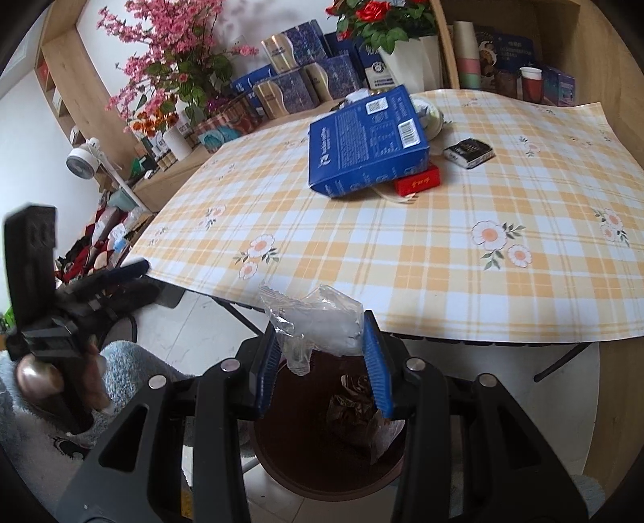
What is the distance between the spot at pixel (x=327, y=235) and the spot at pixel (x=127, y=189), measured point to point? (Unit: centimetres) Format: JSON -> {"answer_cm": 185.1}
What is the distance between the spot at pixel (x=409, y=81) and the spot at pixel (x=516, y=196), measured point to point? (Unit: centimetres) Format: JSON -> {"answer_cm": 46.9}
What is the distance between the spot at pixel (x=398, y=145) and the spot at pixel (x=502, y=116), measured point to point? (Unit: centimetres) Format: JSON -> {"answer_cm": 33.8}
